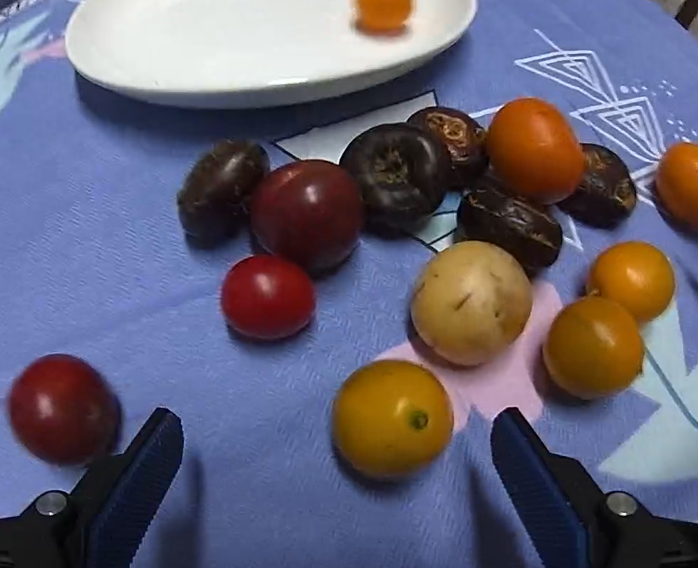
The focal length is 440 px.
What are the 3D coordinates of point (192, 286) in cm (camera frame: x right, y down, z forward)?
(-6.0, 0.1, 16.0)

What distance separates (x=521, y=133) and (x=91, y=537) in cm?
17.9

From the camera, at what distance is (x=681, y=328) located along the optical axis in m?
0.160

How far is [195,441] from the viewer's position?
134 millimetres

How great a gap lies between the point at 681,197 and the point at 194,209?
22.8cm

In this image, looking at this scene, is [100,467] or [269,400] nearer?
[100,467]

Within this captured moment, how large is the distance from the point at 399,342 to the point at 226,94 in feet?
0.393

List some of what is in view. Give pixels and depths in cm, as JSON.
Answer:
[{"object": "white plate", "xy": [200, 44], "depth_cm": 22.1}, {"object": "small orange fruit", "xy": [382, 3], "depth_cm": 21.3}, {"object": "red tomato", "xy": [60, 408], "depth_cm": 10.7}, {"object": "yellow-orange fruit", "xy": [391, 417], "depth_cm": 10.9}]

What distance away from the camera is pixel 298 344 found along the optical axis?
152 mm

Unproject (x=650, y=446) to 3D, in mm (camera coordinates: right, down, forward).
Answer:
(121, 63, 135)

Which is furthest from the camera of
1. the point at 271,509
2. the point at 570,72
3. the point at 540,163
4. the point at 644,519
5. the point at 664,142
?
the point at 570,72

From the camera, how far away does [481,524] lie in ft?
0.409

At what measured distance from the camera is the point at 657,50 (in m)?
0.276

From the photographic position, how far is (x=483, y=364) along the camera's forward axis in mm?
151

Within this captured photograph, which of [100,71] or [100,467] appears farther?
[100,71]

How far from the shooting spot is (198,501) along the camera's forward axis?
0.125m

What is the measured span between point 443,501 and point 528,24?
31.3 cm

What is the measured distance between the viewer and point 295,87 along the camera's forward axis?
165 millimetres
